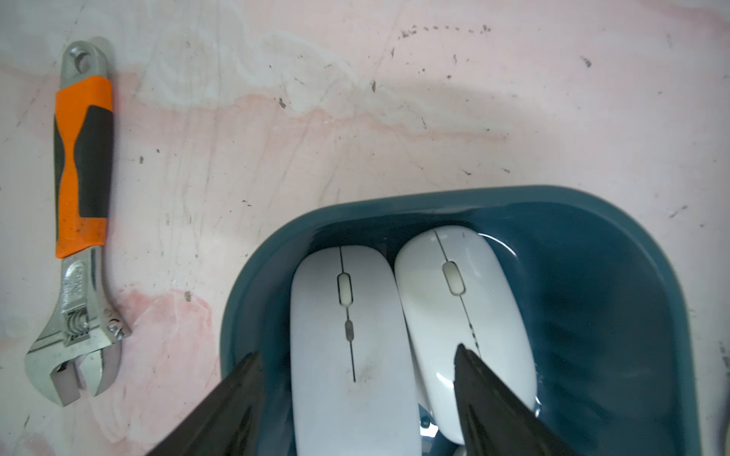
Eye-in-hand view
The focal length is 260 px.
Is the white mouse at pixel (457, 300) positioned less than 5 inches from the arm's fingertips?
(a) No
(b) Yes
b
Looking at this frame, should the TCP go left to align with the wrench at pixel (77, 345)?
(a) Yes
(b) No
a
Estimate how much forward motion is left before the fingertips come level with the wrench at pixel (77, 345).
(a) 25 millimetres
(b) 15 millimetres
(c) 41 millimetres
c
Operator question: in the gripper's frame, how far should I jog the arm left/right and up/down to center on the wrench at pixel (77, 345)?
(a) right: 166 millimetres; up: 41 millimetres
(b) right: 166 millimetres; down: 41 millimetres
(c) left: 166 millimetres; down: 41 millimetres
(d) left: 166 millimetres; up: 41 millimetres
c
